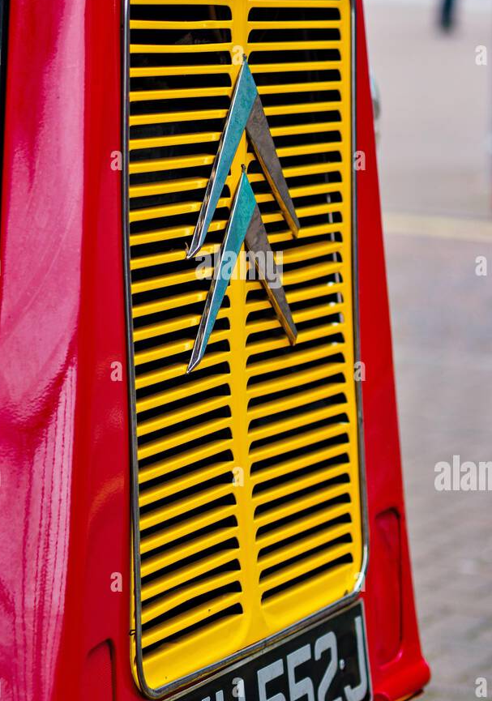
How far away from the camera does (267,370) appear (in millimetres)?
2477

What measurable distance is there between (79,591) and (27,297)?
433 mm

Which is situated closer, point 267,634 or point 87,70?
point 87,70

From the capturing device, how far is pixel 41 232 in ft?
6.75

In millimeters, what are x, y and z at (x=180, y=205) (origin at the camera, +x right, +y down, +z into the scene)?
(-102, -226, 2267)

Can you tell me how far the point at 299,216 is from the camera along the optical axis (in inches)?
99.7

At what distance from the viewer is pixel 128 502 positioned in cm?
221

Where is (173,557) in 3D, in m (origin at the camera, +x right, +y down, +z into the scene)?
(-0.11, 0.33, 2.33)

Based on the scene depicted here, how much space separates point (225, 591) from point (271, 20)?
3.14 feet

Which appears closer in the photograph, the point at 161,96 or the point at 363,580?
the point at 161,96

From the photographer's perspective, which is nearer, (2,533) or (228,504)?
(2,533)

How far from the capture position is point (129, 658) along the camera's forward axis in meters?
2.24

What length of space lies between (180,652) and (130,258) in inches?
25.4

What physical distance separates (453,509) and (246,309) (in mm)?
3272

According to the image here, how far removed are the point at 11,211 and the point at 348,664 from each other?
45.0 inches

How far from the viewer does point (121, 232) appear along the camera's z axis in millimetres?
2147

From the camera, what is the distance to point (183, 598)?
2357mm

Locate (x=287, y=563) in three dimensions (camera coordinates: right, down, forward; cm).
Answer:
(7, 38, 260)

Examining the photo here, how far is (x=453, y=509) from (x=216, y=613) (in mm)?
3198

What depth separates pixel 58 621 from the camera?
211 centimetres

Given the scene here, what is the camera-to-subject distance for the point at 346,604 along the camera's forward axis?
2.72 metres
